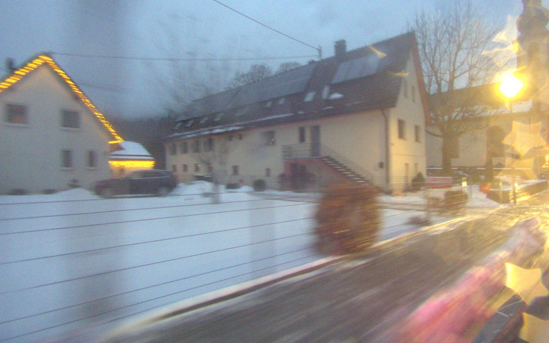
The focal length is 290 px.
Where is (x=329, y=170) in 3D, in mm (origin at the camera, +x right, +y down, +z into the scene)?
(3639, -99, 19237)

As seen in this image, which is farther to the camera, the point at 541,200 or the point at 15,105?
the point at 15,105

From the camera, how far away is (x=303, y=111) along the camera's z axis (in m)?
20.2

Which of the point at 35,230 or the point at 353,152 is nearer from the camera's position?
the point at 35,230

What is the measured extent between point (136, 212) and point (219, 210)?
2.29 meters

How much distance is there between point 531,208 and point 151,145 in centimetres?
5090

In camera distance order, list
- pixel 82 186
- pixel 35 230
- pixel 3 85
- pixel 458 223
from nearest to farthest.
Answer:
1. pixel 35 230
2. pixel 458 223
3. pixel 3 85
4. pixel 82 186

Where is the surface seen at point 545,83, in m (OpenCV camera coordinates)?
(38.54, -12.05, 41.24)

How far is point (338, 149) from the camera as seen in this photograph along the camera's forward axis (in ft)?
61.4

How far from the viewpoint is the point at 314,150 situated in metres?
20.3

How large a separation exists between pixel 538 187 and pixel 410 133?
7.01 m

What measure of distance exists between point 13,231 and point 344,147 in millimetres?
16223

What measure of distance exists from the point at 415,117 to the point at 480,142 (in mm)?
31784

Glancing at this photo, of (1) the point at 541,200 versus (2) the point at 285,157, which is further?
(2) the point at 285,157

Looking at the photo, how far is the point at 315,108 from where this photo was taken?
19503 millimetres

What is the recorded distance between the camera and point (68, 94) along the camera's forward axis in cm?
1969

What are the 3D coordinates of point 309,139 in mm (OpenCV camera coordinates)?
(2473, -2158, 20190)

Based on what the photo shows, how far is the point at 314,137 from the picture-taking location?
66.6ft

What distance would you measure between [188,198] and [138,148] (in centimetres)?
2149

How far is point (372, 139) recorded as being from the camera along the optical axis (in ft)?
56.5

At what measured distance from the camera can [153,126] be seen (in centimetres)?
1057

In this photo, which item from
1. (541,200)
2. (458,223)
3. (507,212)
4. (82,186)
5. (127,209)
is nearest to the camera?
(458,223)

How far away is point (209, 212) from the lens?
8399mm
